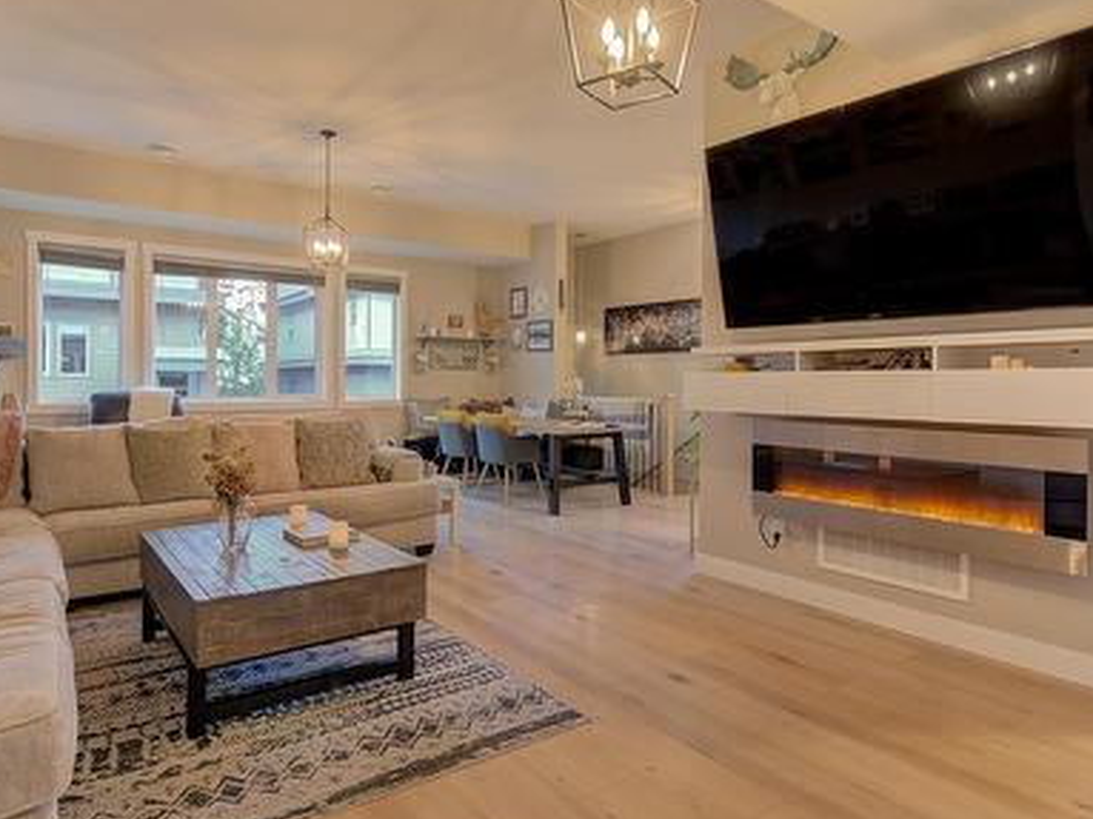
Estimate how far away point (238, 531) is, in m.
2.666
